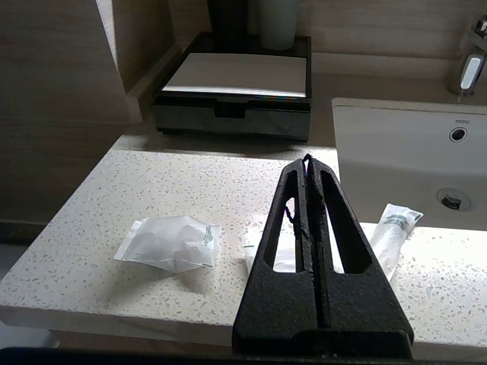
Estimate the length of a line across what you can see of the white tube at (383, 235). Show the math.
True size ≈ 3.1 cm
Opposite edges: (374, 231), (402, 245)
Size in the image = √((402 − 374)² + (245 − 231)²) = 31 px
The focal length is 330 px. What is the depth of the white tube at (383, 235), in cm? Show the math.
Depth = focal length × true size ÷ size in the image = 330 × 3.1 ÷ 31 = 33.0 cm
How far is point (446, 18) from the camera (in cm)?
61.1
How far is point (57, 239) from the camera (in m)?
0.356
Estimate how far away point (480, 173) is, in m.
0.619
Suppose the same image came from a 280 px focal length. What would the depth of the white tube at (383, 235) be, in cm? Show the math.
Depth = focal length × true size ÷ size in the image = 280 × 3.1 ÷ 31 = 28.0 cm
